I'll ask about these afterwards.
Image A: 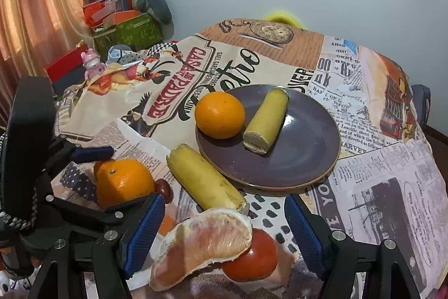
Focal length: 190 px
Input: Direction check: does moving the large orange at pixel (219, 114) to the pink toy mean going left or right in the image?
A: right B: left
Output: B
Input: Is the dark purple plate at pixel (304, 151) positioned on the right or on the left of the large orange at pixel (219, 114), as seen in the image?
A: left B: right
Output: B
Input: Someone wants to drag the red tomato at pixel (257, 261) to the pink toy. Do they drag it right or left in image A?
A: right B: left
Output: B
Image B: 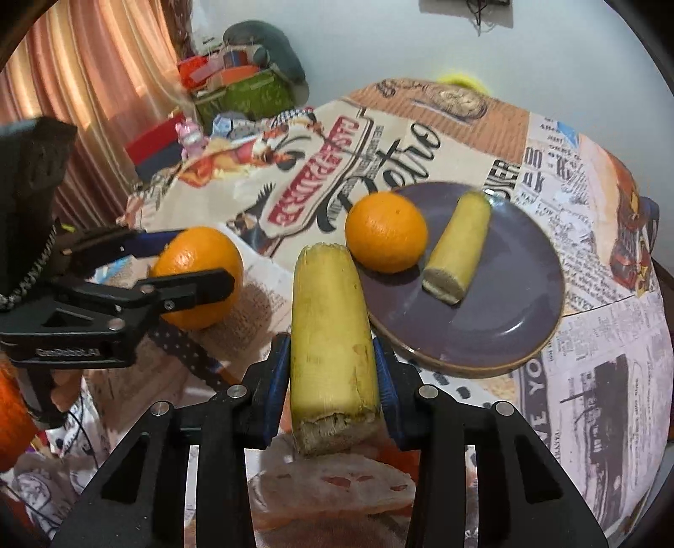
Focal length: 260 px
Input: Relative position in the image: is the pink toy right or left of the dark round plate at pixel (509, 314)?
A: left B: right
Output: A
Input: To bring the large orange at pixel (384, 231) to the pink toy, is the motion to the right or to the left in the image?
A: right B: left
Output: B
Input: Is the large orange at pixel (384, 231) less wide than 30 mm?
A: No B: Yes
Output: A
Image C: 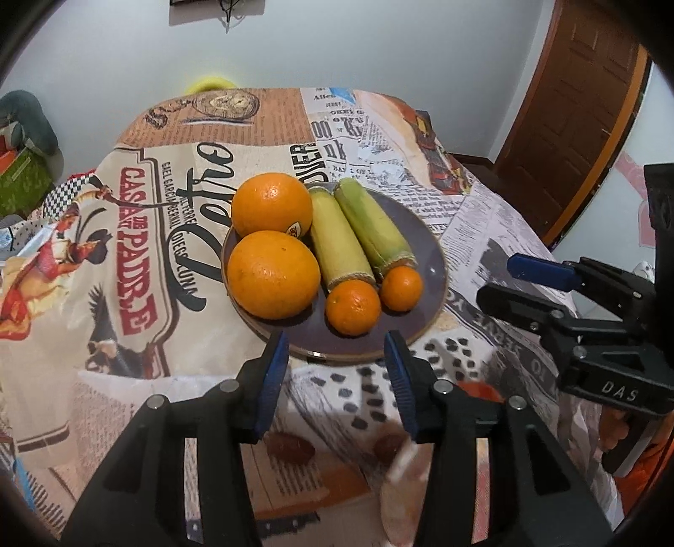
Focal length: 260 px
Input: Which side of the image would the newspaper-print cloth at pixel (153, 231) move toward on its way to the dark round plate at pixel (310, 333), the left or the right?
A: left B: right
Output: B
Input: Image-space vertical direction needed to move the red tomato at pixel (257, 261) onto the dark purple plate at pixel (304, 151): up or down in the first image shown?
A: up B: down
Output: A
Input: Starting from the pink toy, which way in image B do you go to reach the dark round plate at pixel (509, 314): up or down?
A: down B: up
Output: A
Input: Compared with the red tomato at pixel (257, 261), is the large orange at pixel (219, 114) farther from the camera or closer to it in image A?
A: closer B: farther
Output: B
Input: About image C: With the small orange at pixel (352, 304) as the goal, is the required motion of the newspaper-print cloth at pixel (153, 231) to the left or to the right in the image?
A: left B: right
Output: B
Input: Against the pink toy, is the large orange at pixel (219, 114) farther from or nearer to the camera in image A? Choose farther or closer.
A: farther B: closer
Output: B
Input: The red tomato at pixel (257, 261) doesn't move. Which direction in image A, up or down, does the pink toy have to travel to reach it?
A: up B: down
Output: B
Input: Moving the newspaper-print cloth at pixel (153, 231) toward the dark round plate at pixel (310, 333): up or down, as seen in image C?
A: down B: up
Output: A
